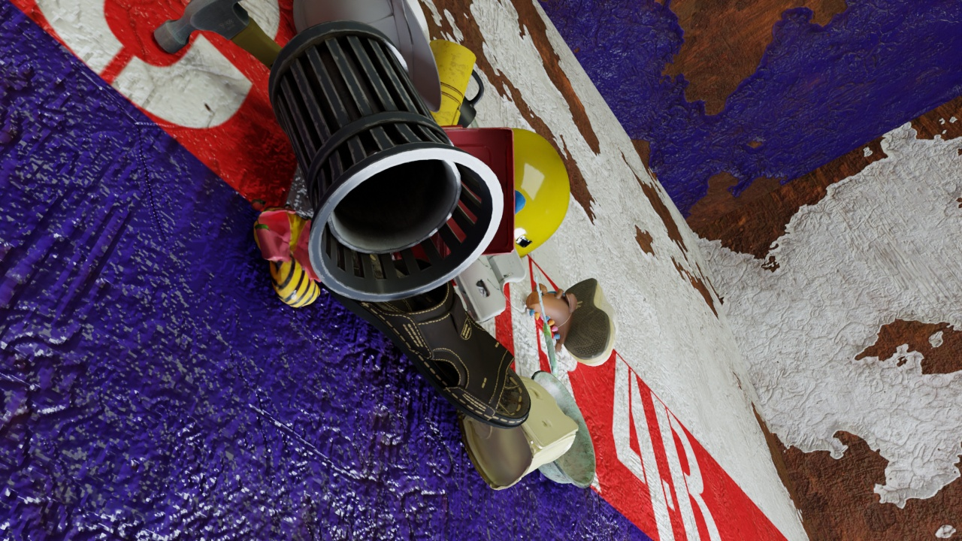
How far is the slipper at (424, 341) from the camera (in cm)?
67.7
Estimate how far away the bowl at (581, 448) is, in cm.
89.4
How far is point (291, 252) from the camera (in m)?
0.59
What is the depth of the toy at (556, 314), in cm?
109.2
